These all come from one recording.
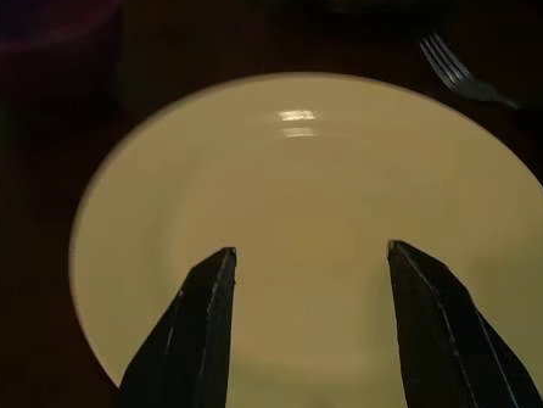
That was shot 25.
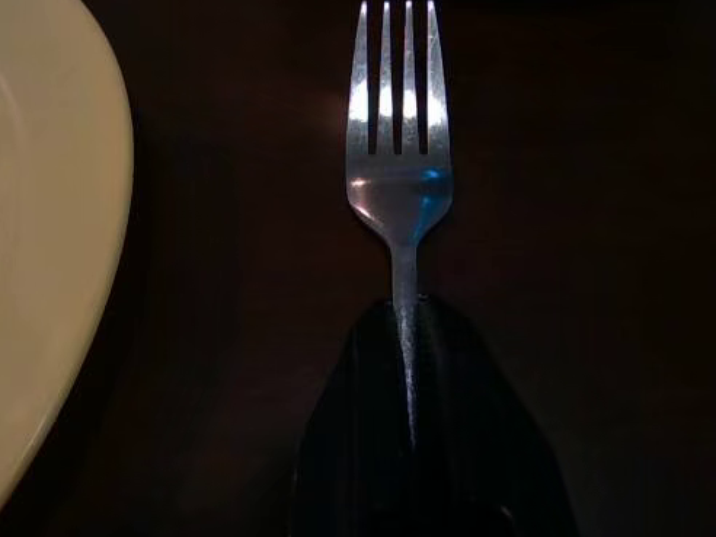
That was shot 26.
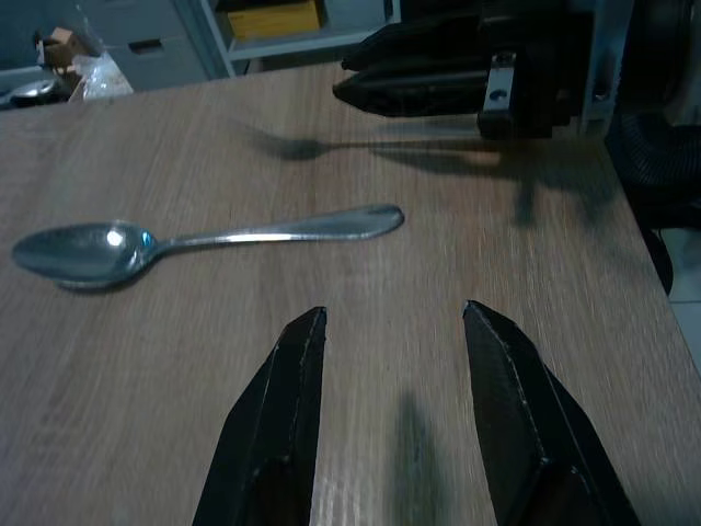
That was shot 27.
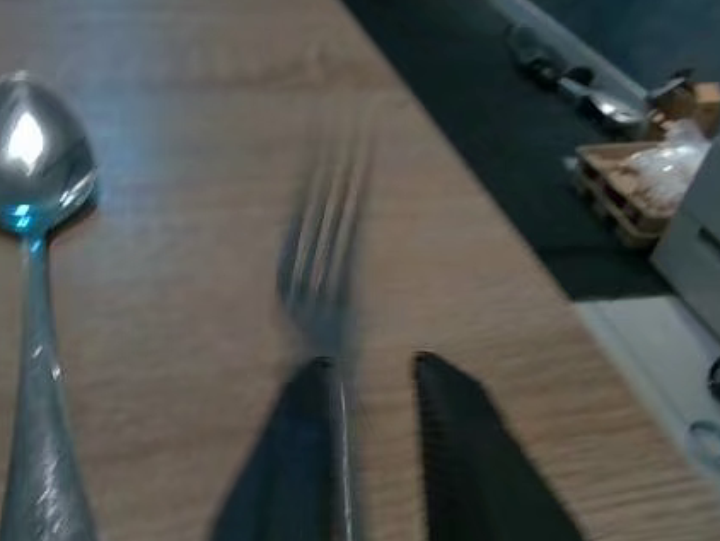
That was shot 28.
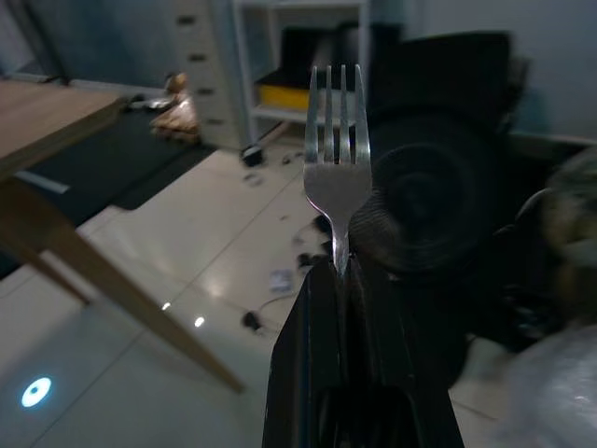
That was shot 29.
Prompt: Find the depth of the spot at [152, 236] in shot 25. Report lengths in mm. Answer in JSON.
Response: {"value_mm": 229}

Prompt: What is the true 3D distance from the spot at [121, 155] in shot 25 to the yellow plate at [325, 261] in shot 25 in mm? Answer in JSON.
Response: {"value_mm": 115}

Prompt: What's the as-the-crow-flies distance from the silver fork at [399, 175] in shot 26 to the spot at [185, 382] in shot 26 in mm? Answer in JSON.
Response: {"value_mm": 59}

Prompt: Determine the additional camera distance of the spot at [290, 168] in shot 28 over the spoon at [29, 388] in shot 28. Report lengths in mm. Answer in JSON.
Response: {"value_mm": 97}

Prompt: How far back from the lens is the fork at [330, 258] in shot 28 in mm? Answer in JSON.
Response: {"value_mm": 205}

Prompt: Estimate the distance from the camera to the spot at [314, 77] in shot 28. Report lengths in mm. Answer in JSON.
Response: {"value_mm": 305}

